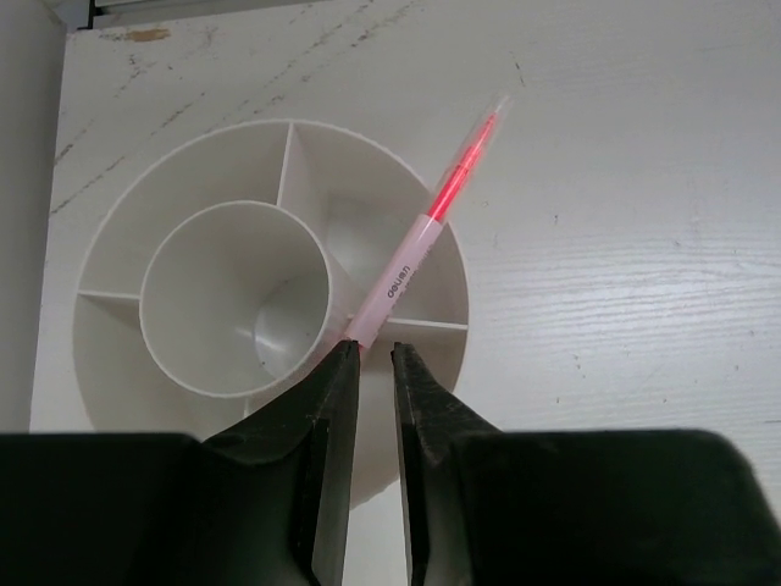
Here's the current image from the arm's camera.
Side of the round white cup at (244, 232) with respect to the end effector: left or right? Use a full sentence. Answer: Aligning the TCP with the round white cup at (244, 232) requires a shift to the left.
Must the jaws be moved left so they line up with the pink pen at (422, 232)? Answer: No.
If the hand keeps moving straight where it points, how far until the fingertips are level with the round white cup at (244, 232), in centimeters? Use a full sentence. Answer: Moving straight along its axis, the tool tip reaches the level of the round white cup at (244, 232) after 4.3 cm.
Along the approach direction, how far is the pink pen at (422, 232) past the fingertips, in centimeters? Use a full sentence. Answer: The approach depth from the fingertips to the pink pen at (422, 232) is about 4.3 cm.
